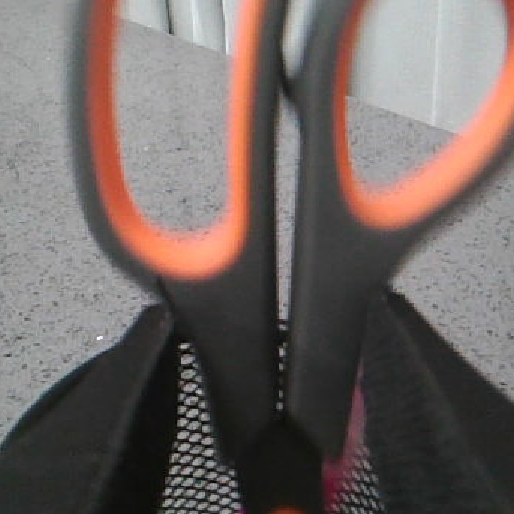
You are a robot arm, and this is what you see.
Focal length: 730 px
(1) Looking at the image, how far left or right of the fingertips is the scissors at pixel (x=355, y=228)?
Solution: 0.4 in right
